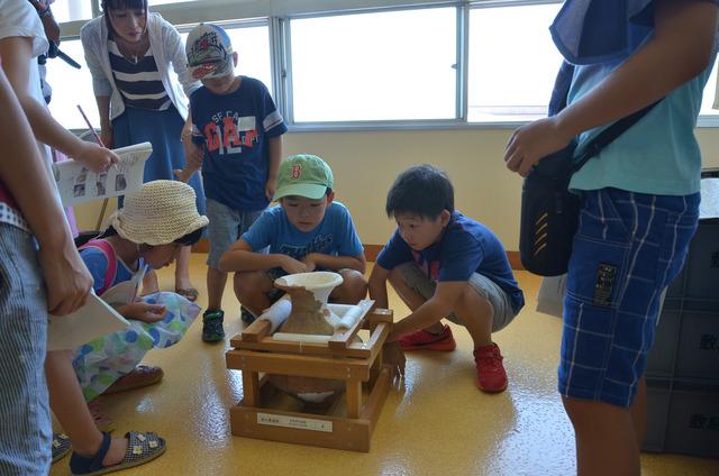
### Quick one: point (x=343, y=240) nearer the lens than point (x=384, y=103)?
Yes

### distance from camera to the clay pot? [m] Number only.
2.14

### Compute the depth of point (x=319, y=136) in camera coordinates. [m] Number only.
3.93

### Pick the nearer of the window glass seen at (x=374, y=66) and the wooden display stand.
wooden display stand

